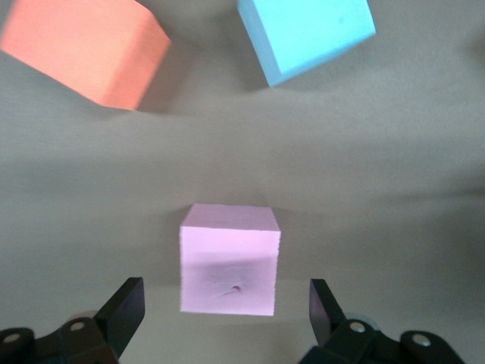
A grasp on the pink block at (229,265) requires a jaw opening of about 6.2 centimeters.
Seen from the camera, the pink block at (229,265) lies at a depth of 18.6 centimeters.
